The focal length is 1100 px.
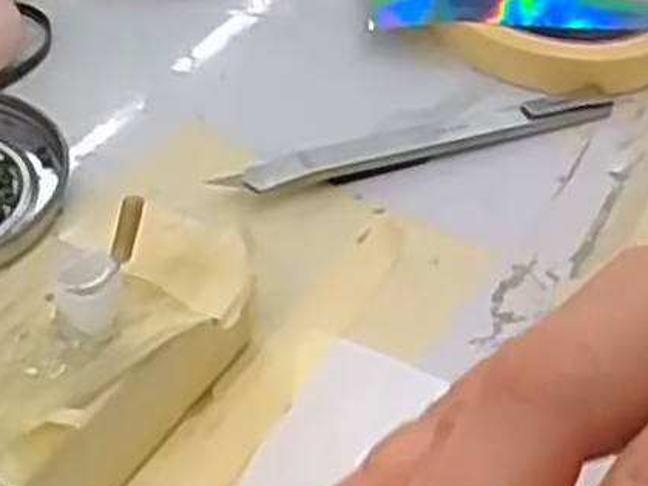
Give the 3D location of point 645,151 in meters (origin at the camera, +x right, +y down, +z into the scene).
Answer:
(0.103, -0.029, 0.343)

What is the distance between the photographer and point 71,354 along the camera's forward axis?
0.237 meters

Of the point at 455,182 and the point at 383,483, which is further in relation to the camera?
the point at 455,182

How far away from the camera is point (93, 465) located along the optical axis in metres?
0.232

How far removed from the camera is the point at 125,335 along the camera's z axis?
242 mm

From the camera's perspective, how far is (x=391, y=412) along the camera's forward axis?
0.267m

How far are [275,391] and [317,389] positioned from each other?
0.40 inches

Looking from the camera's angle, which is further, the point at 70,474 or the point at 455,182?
the point at 455,182

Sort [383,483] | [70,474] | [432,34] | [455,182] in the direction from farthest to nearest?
[432,34] > [455,182] > [70,474] > [383,483]

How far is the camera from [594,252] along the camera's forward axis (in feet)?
1.021

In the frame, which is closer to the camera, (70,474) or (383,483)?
(383,483)

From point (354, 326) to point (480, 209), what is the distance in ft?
0.204

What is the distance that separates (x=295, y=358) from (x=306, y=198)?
0.199ft

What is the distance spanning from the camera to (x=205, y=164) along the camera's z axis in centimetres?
33.7

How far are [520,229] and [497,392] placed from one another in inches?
6.95

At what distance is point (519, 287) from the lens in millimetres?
301

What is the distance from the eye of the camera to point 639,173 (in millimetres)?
334

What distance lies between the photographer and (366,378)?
0.902 feet

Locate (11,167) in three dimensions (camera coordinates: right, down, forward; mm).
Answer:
(-90, -22, 330)

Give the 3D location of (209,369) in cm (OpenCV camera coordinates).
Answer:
(-2.8, 3.1, 27.6)

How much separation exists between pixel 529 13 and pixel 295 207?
0.401ft

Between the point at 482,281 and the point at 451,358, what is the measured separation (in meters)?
0.028

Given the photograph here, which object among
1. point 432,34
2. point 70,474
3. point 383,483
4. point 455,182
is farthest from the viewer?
point 432,34
